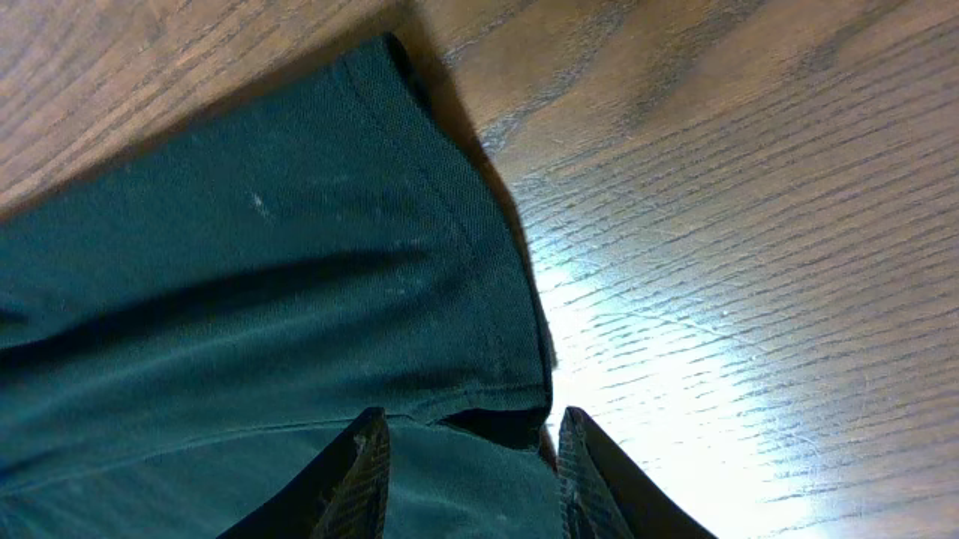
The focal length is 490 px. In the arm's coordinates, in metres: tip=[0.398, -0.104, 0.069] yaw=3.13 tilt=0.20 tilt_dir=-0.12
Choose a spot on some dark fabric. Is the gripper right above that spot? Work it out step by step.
Dark fabric: pixel (267, 285)
Going straight down, the gripper lands at: (523, 280)
Error right in the picture ~ -0.100 m
Error up in the picture ~ -0.012 m
Picture right, in the arm's axes = (cos(yaw), sin(yaw)) = (cos(3.13), sin(3.13)) = (-1.000, 0.012)
Picture up, in the arm's axes = (-sin(yaw), cos(yaw)) = (-0.012, -1.000)
Move = error right * picture right + error up * picture up = -0.100 * (-1.000, 0.012) + (-0.012) * (-0.012, -1.000) = (0.100, 0.011) m
New position = tip + move = (0.398, -0.104) + (0.100, 0.011) = (0.498, -0.093) m
Length of the move = sqrt(0.100**2 + 0.011**2) = 0.101 m
Lined up (within 0.02 m)? 0.101 >= 0.02, so no
